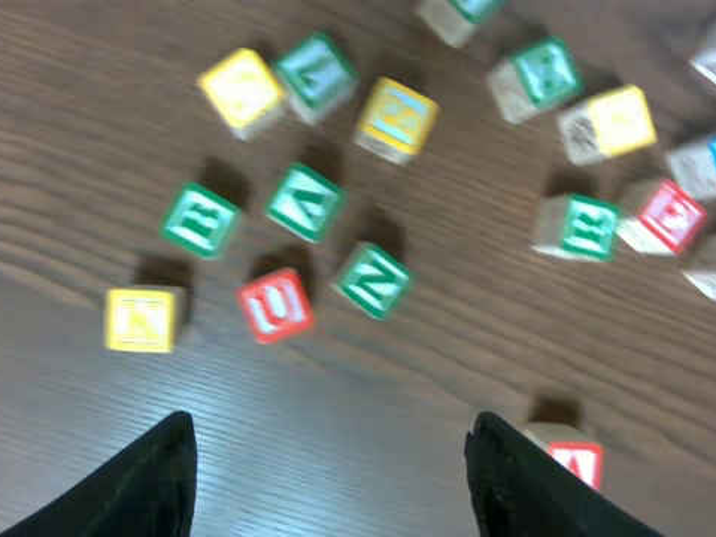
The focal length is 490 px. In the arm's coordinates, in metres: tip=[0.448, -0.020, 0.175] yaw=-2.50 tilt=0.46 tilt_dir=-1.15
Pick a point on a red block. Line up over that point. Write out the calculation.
Red block: pixel (273, 300)
Where the gripper would land: (295, 332)
Offset right in the image ~ -0.011 m
Offset up in the image ~ 0.016 m
Image right, in the arm's axes = (cos(yaw), sin(yaw)) = (cos(-2.50), sin(-2.50)) = (-0.801, -0.598)
Image up, in the arm's axes = (-sin(yaw), cos(yaw)) = (0.598, -0.801)
Move = offset right * image right + offset up * image up = -0.011 * (-0.801, -0.598) + 0.016 * (0.598, -0.801) = (0.018, -0.006) m
Target = tip + move = (0.448, -0.020) + (0.018, -0.006) = (0.466, -0.026) m
Length of the move = sqrt(0.018**2 + (-0.006)**2) = 0.019 m
Lined up already (within 0.02 m)? 0.019 < 0.02, so yes
